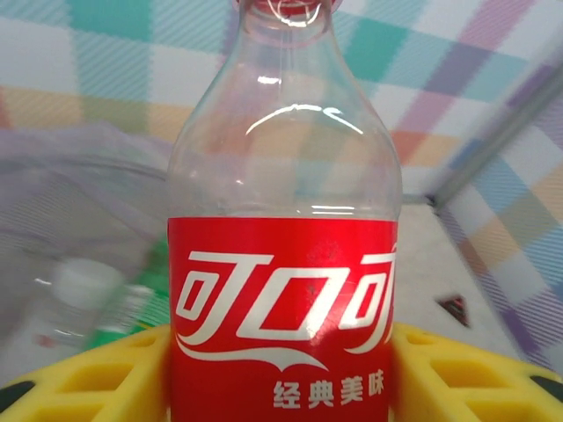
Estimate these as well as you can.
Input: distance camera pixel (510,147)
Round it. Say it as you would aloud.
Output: seventy-two centimetres
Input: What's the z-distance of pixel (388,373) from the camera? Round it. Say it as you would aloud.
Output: eight centimetres
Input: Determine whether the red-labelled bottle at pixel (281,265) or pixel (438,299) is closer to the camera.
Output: the red-labelled bottle at pixel (281,265)
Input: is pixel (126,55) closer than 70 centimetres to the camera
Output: yep
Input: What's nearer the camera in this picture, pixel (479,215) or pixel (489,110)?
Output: pixel (489,110)
